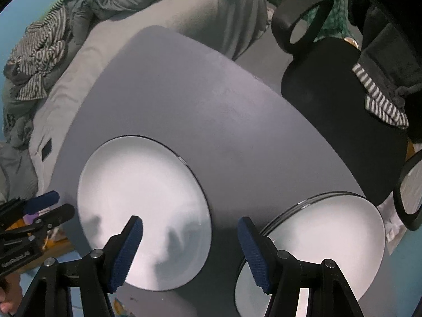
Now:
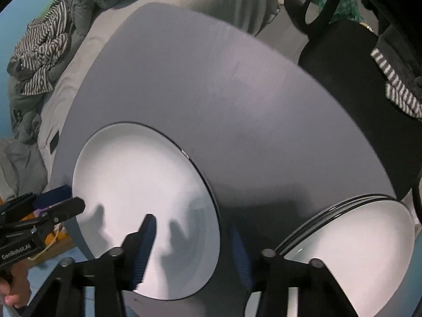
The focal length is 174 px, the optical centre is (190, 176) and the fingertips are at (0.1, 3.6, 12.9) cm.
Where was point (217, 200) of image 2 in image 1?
[211, 203]
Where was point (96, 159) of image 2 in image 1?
[100, 170]
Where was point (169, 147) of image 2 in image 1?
[168, 155]
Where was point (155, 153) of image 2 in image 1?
[155, 162]
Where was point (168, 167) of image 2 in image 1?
[168, 174]
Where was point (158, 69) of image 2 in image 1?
[158, 89]
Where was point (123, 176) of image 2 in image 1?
[126, 185]
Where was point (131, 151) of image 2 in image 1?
[133, 160]
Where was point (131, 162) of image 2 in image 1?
[134, 172]
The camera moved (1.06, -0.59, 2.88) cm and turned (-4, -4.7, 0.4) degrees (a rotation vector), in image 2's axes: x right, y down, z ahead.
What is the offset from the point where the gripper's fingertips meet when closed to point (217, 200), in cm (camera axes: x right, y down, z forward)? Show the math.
Same point in image 1: (211, 203)
Lens distortion: small
Without the rotation = (211, 203) rotated by (4, 4.7, -0.4) degrees = (226, 191)
Shift in x = 226 - 217 = 9 px, too small to triangulate
Depth: about 13.5 cm
Right of the camera = (x - centre x) * depth / focal length = (217 - 190) * 13.5 / 174 = 2.1 cm
Down from the camera = (y - centre y) * depth / focal length = (200 - 176) * 13.5 / 174 = 1.9 cm
Offset = (right, down, depth) - fingertips = (2.1, 1.9, 13.5) - (0.1, 3.6, 12.9) = (2.0, -1.7, 0.6) cm
Would the fingertips close on that exact spot? maybe
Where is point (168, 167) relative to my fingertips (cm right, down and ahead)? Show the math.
Same point in image 1: (168, 174)
Lens distortion: small
Without the rotation = (168, 174) rotated by (4, 4.7, -0.4) degrees = (182, 162)
Shift in x = 182 - 168 = 14 px
Pixels from centre = 182 - 190 = -8 px
Depth = (focal length * move right - pixels from centre * move ahead) / shift = (174 * 1.06 - (-8) * 2.88) / 14 = (184.44 - (-23.04)) / 14 = 207.48 / 14 = 14.8 cm
Right of the camera = (x - centre x) * depth / focal length = (168 - 190) * 14.8 / 174 = -1.9 cm
Down from the camera = (y - centre y) * depth / focal length = (167 - 176) * 14.8 / 174 = -0.8 cm
Offset = (right, down, depth) - fingertips = (-1.9, -0.8, 14.8) - (0.1, 3.6, 12.9) = (-2.0, -4.4, 1.9) cm
Would the fingertips close on that exact spot? no
